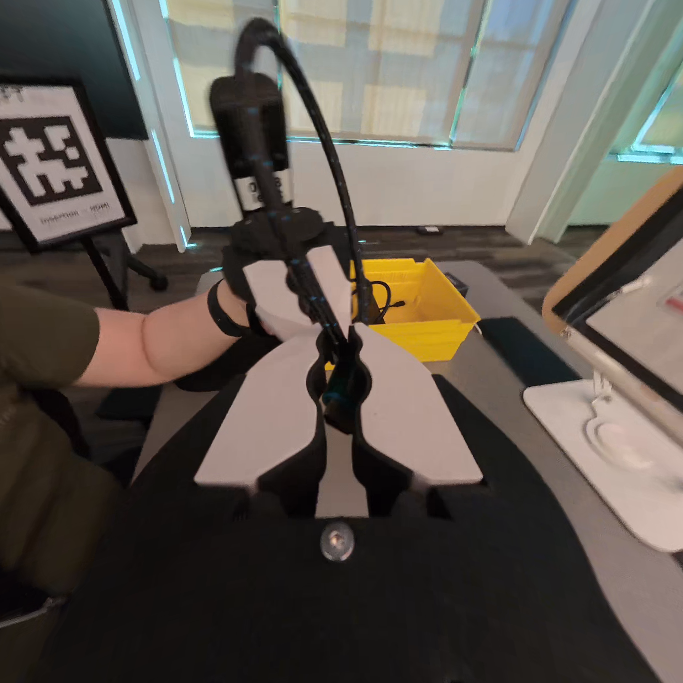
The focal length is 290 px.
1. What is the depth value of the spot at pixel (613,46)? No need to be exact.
roughly 215 cm
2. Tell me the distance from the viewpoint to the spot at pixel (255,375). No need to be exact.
roughly 10 cm
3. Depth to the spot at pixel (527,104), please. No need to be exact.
roughly 261 cm
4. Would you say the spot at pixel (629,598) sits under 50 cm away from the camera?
yes
